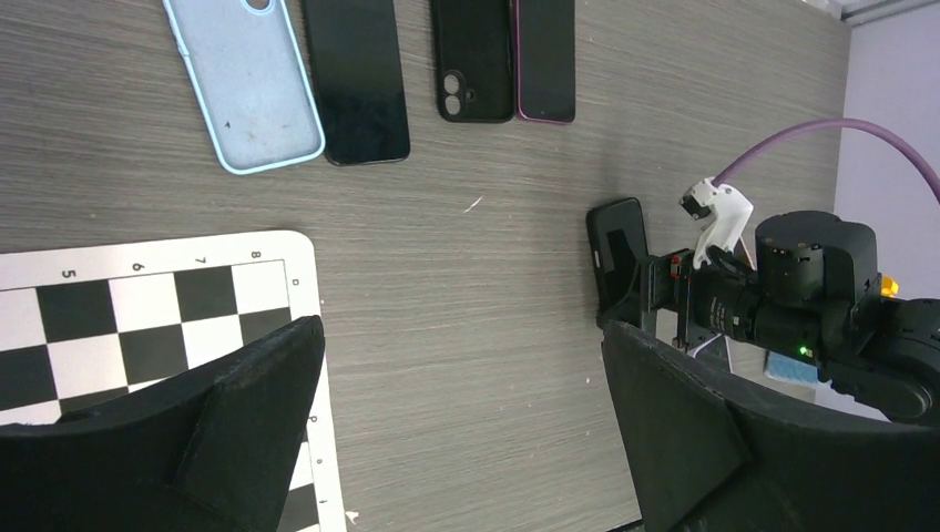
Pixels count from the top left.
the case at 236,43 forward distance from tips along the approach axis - 26 cm
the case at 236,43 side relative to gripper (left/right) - left
